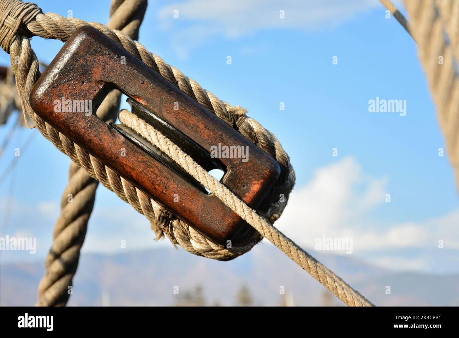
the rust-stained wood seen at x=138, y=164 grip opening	86 millimetres
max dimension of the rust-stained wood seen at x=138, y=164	210 millimetres
